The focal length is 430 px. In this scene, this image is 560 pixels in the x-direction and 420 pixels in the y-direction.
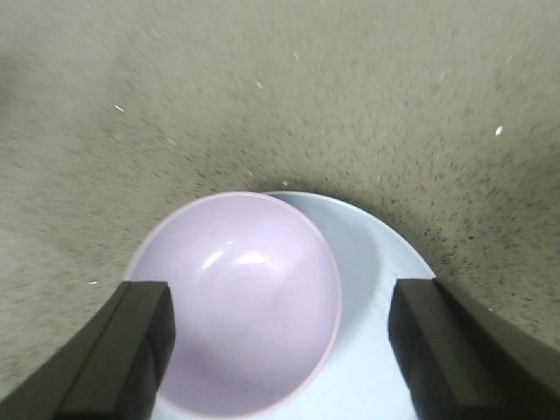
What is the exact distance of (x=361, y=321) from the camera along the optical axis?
28.9cm

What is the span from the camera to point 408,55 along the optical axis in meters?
0.39

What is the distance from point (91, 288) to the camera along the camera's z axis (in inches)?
13.37

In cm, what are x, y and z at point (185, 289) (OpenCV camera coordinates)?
(-6.7, 6.4, 30.2)

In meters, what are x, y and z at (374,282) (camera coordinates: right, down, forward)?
(0.063, 0.058, 0.295)

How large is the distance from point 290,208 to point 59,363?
0.20m

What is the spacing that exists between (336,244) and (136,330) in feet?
0.74

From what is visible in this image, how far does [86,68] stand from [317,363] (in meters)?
0.38

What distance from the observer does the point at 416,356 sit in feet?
0.31

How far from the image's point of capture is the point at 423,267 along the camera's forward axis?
0.28 metres

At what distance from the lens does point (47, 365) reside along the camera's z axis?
0.256ft

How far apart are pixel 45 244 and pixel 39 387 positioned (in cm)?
33.0

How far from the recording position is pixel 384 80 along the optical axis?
0.38 metres

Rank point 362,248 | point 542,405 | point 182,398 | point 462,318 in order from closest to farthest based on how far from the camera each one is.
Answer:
point 542,405, point 462,318, point 182,398, point 362,248

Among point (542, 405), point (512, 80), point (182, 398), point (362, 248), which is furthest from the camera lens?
point (512, 80)

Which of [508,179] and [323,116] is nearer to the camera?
[508,179]

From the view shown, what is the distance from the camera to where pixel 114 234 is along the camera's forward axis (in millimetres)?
358

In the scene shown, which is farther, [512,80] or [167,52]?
[167,52]

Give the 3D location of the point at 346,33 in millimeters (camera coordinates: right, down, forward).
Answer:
(61, -155, 413)

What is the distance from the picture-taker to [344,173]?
0.35 metres

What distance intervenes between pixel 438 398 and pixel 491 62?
0.36 m

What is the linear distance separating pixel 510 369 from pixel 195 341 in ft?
0.81

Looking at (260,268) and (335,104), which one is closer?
(260,268)
